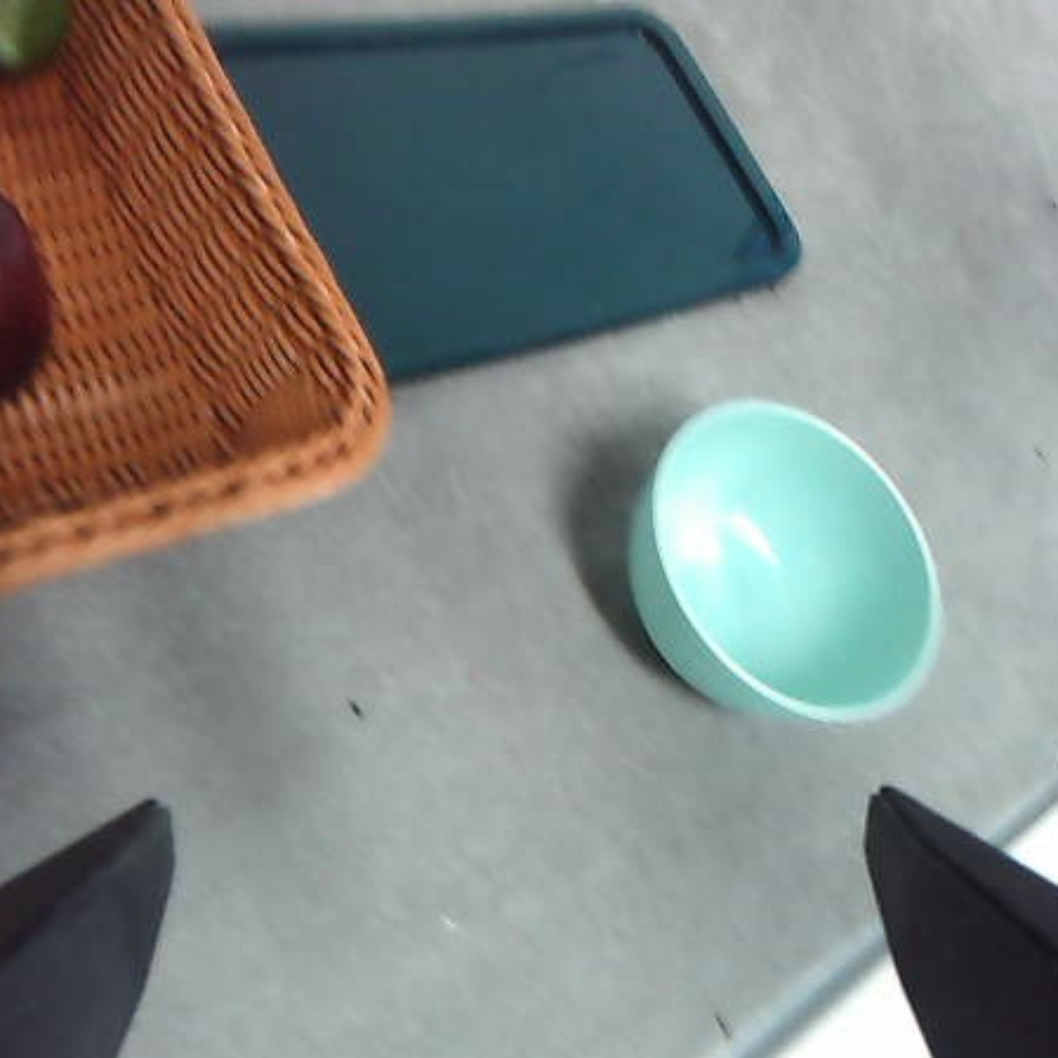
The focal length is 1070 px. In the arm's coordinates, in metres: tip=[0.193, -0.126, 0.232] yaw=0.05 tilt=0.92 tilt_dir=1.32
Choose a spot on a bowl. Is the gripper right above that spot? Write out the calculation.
Bowl: at (785, 590)
Where the gripper would land: (249, 1028)
Offset right in the picture ≈ 0.192 m
Offset up in the picture ≈ 0.168 m
Picture right, in the arm's axes = (cos(yaw), sin(yaw)) = (cos(0.05), sin(0.05)) = (0.999, 0.050)
Picture up, in the arm's axes = (-sin(yaw), cos(yaw)) = (-0.050, 0.999)
Move = offset right × picture right + offset up × picture up = 0.192 × (0.999, 0.050) + 0.168 × (-0.050, 0.999) = (0.183, 0.177) m
New position = tip + move = (0.193, -0.126) + (0.183, 0.177) = (0.376, 0.051) m
Length of the move = √(0.183² + 0.177²) = 0.255 m
Lined up (within 0.02 m)? 0.255 ≥ 0.02, so no
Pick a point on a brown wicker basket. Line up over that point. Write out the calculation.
Brown wicker basket: at (206, 394)
Where the gripper would land: (249, 1028)
Offset right in the picture ≈ -0.042 m
Offset up in the picture ≈ 0.190 m
Picture right, in the arm's axes = (cos(yaw), sin(yaw)) = (cos(0.05), sin(0.05)) = (0.999, 0.050)
Picture up, in the arm's axes = (-sin(yaw), cos(yaw)) = (-0.050, 0.999)
Move = offset right × picture right + offset up × picture up = -0.042 × (0.999, 0.050) + 0.190 × (-0.050, 0.999) = (-0.051, 0.188) m
New position = tip + move = (0.193, -0.126) + (-0.051, 0.188) = (0.142, 0.062) m
Length of the move = √((-0.051)² + 0.188²) = 0.195 m
Already lined up (within 0.02 m)? 0.195 ≥ 0.02, so no
